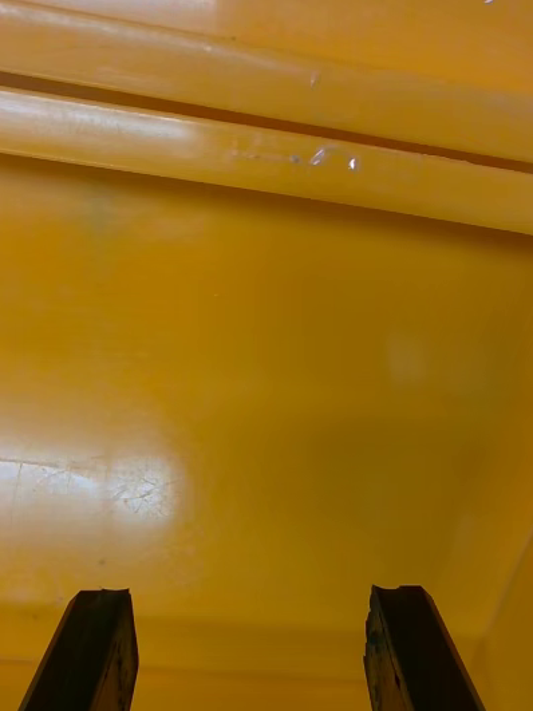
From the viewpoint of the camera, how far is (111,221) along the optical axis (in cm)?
19.7

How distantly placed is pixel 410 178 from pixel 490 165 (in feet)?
0.069

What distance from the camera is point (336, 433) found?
23.9 cm

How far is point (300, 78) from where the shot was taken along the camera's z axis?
0.411 feet

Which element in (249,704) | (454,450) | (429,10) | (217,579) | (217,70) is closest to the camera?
(217,70)

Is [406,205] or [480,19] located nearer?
[406,205]

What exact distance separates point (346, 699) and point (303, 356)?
0.704 ft

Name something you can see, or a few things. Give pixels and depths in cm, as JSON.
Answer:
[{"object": "bare yellow bin", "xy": [268, 344], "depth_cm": 22.0}]

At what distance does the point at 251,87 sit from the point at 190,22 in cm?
7.0

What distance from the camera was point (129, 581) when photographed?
0.267 m

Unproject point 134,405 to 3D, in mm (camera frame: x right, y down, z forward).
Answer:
(-57, 22, 228)

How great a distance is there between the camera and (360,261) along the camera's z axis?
8.21 inches

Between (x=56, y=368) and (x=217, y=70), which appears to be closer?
(x=217, y=70)

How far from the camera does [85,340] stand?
8.46 inches

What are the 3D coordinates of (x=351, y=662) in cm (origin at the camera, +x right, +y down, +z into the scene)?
(4.9, 17.6, 29.9)

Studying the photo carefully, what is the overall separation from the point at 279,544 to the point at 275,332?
113 mm

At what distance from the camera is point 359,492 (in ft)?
0.829

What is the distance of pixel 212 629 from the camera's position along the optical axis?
0.928 ft
